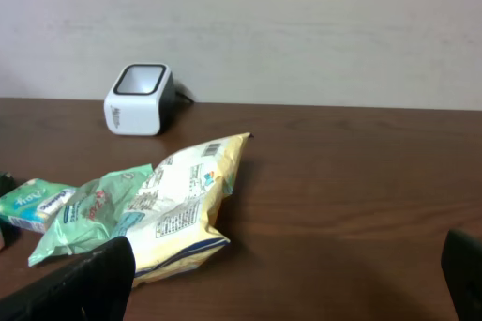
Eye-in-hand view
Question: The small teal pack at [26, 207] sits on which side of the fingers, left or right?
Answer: Confirmed: left.

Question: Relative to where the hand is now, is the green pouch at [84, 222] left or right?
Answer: Left.

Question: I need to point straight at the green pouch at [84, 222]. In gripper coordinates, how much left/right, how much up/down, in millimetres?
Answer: To line the gripper up with the green pouch at [84, 222] in its own frame, it should move 181 millimetres to the left and 104 millimetres down.

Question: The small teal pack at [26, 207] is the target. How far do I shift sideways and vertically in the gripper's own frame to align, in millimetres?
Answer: The gripper should go 260 millimetres to the left and 109 millimetres down.

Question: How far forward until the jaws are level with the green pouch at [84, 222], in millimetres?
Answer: Still 151 millimetres.

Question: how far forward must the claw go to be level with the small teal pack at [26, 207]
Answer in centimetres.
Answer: 18.1 centimetres along the approach axis.

